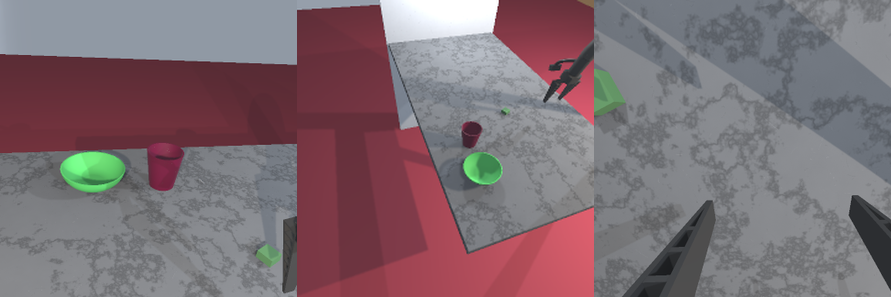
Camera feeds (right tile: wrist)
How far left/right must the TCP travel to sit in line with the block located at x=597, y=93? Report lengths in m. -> Around 0.161 m left.
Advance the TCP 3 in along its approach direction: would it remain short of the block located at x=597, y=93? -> Yes
